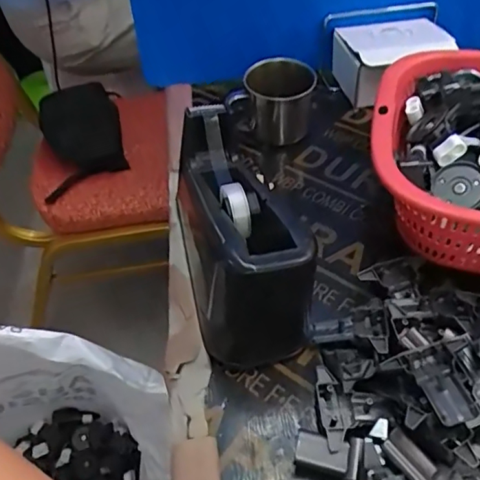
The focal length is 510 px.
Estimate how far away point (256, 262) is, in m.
0.367
